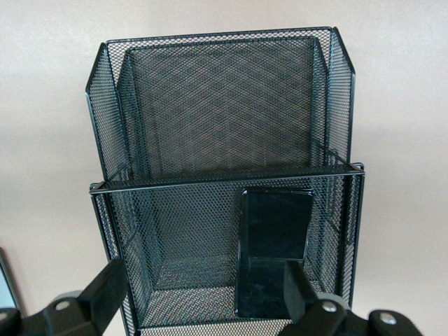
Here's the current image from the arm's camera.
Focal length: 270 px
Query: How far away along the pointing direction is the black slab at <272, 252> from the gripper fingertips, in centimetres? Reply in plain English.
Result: Depth-wise, along the approach, the black slab at <272, 252> lies in front of the fingers by 11.1 centimetres.
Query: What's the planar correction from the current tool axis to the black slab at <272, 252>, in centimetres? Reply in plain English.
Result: The sideways and vertical offset from the gripper's axis to the black slab at <272, 252> is 6.0 centimetres to the right and 3.9 centimetres down.
